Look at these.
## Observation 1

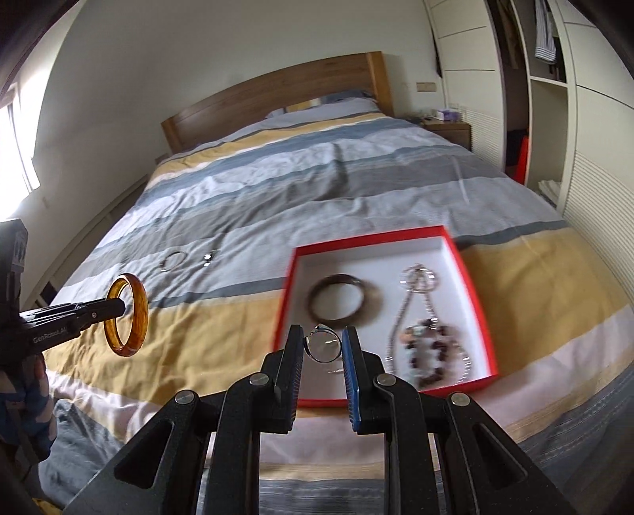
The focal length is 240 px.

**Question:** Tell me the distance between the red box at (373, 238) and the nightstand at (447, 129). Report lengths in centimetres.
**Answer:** About 159.8 centimeters

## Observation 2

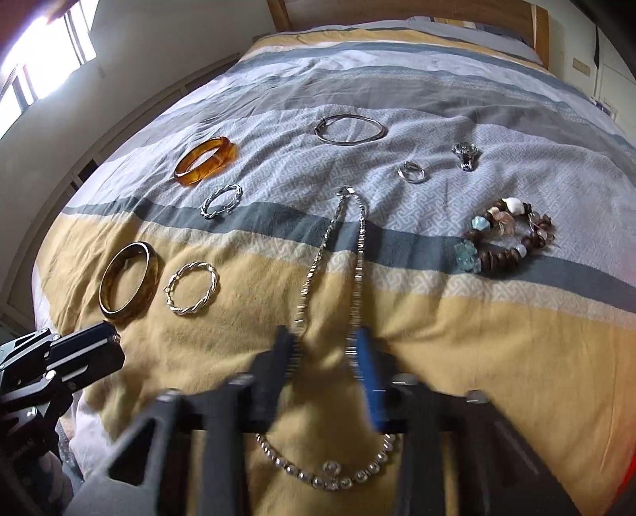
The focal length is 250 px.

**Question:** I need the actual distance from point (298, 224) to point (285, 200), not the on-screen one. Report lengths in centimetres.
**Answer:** About 2.7 centimeters

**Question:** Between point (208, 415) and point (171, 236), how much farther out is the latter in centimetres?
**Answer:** About 12.2 centimeters

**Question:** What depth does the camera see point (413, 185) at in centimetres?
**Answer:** About 15.5 centimeters

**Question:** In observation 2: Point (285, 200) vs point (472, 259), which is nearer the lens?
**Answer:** Point (472, 259)

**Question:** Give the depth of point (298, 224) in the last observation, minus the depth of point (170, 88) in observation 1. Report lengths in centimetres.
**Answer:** -117.2 centimeters

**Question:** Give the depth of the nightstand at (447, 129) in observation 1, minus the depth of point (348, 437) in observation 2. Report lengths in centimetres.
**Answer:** 124.6 centimeters

